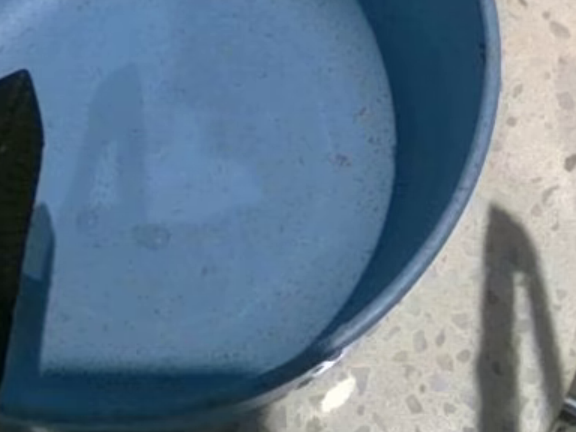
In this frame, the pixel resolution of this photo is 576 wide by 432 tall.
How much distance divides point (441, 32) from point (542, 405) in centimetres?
7.7

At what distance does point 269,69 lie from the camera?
0.698ft

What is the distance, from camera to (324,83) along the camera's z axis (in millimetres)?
212

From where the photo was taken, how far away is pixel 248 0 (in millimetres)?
216

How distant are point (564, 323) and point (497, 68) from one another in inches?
2.54

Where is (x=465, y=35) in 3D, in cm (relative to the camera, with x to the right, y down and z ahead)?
(3.2, -3.3, 17.5)

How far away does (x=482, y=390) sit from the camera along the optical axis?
0.197 meters

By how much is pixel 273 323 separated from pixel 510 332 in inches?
1.91

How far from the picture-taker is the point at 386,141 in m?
0.208

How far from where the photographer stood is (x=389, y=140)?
208 millimetres

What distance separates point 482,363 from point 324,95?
0.066 m

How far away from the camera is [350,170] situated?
20.7 cm

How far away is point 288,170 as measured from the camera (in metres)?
0.208

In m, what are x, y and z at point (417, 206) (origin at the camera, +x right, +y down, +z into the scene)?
(0.024, -0.002, 0.182)
